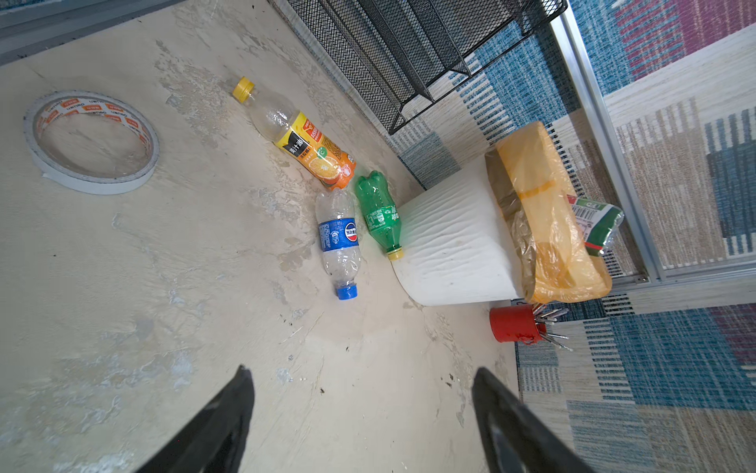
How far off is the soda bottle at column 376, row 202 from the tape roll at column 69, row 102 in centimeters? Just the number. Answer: 39.0
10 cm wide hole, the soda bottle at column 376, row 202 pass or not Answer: yep
